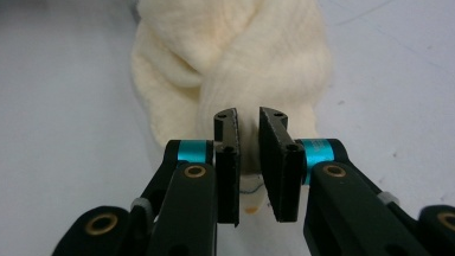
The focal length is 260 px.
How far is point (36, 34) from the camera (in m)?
0.233
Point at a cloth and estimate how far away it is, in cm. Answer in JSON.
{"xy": [237, 50], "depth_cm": 15.0}
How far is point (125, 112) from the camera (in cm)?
17.3
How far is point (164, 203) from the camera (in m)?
0.058
